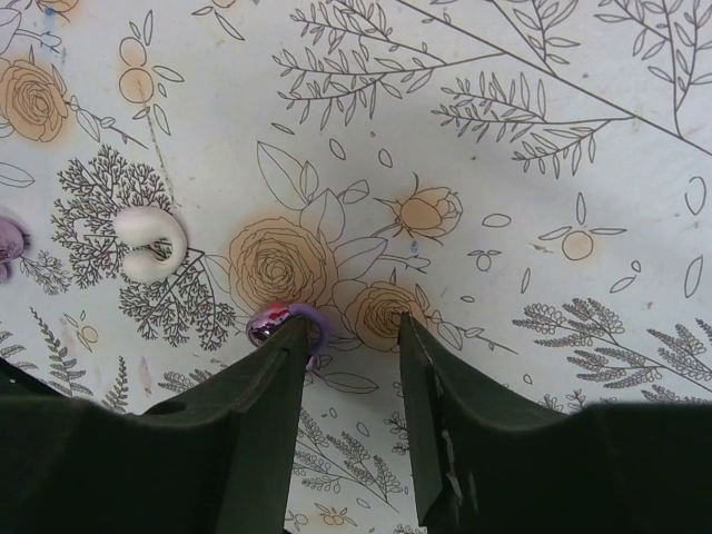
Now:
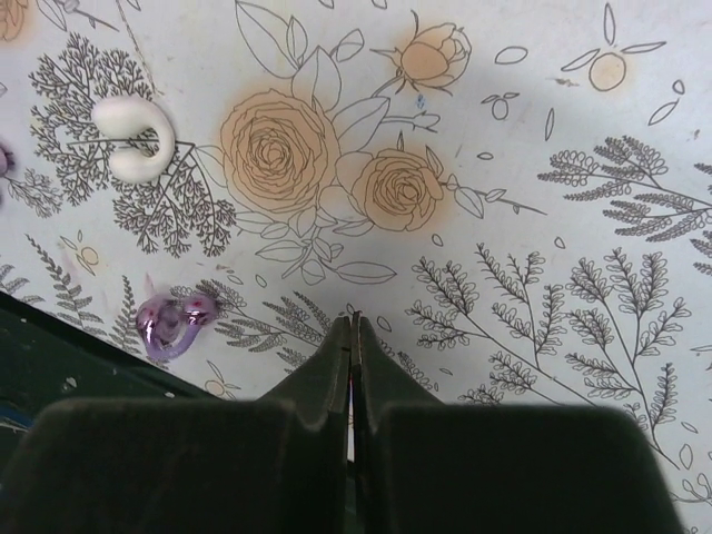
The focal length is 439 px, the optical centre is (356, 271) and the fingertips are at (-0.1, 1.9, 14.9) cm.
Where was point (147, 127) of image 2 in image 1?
[163, 237]
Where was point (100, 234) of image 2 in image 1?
[103, 316]
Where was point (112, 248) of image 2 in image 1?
[113, 330]
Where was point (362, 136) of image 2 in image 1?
[359, 267]
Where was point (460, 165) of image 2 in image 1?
[444, 303]
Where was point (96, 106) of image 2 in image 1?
[118, 211]
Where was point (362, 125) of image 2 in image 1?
[360, 258]
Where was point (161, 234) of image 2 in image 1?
[162, 324]
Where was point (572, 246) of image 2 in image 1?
[538, 383]
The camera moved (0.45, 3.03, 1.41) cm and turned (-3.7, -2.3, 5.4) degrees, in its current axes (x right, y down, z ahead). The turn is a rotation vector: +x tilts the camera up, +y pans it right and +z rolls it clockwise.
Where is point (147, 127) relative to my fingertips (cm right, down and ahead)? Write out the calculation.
In image 1: (163, 237)
Lens distortion: small
Without the rotation = (163, 237) rotated by (3.7, 2.3, -5.4) degrees = (179, 227)
Shift in y = 227 - 127 = 100 px
Pixels from centre = 227 - 271 = -44 px
Depth = (focal length * move down - pixels from centre * move ahead) / shift = (439 * 3.03 - (-44) * 1.41) / 100 = (1330.17 - (-62.04)) / 100 = 1392.21 / 100 = 13.9 cm
Right of the camera = (x - centre x) * depth / focal length = (147 - 356) * 13.9 / 439 = -6.6 cm
Down from the camera = (y - centre y) * depth / focal length = (127 - 271) * 13.9 / 439 = -4.6 cm
Offset = (right, down, depth) - fingertips = (-6.6, -4.6, 13.9) - (-0.1, 1.9, 14.9) = (-6.5, -6.5, -1.0) cm
Between the fingers? no
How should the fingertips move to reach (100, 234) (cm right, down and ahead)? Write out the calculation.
In image 1: (103, 316)
Lens distortion: small
Without the rotation = (103, 316) rotated by (3.7, 2.3, -5.4) degrees = (131, 309)
Shift in y = 309 - 234 = 75 px
Pixels from centre = 309 - 271 = 38 px
Depth = (focal length * move down - pixels from centre * move ahead) / shift = (439 * 3.03 - 38 * 1.41) / 75 = (1330.17 - 53.58) / 75 = 1276.59 / 75 = 17.0 cm
Right of the camera = (x - centre x) * depth / focal length = (100 - 356) * 17.0 / 439 = -9.9 cm
Down from the camera = (y - centre y) * depth / focal length = (234 - 271) * 17.0 / 439 = -1.4 cm
Offset = (right, down, depth) - fingertips = (-9.9, -1.4, 17.0) - (-0.1, 1.9, 14.9) = (-9.8, -3.3, 2.1) cm
Between the fingers? no
